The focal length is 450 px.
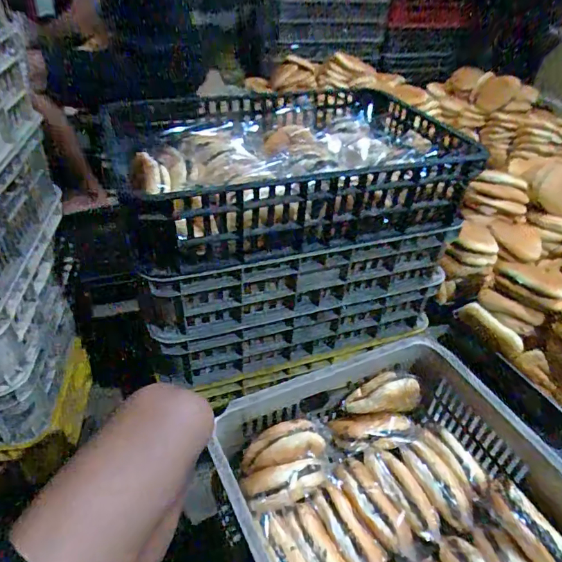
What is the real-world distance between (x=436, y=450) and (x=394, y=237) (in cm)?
35.8

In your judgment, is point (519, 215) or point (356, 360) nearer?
point (356, 360)

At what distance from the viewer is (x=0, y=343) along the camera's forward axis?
2.039 ft

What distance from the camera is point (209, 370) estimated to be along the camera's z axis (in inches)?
33.17

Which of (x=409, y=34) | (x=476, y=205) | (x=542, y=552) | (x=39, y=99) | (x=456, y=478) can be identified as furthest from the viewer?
(x=409, y=34)

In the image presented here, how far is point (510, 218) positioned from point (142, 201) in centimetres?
102.8

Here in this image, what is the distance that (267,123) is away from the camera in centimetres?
94.4

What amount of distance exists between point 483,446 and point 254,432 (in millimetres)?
360

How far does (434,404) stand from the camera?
769mm

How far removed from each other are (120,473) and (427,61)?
2.65 metres

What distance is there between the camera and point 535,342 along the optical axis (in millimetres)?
1005

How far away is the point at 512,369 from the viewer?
1015 mm

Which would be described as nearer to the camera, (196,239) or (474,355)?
(196,239)

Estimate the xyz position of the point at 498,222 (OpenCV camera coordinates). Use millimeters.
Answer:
(594, -157, 1252)

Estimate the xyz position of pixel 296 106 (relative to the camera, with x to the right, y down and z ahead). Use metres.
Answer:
(0.032, -0.352, 0.943)

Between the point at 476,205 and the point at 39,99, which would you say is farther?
the point at 476,205

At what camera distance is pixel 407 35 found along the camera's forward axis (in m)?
2.35

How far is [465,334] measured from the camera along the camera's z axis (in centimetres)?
108.7

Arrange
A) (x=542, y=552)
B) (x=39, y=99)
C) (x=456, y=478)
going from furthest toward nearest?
(x=39, y=99)
(x=456, y=478)
(x=542, y=552)

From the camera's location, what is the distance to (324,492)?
617 millimetres

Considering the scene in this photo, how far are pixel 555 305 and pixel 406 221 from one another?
1.523ft

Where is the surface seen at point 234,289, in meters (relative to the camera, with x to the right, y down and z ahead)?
(-0.076, 0.016, 0.746)

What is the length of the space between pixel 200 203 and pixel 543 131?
167.4 cm
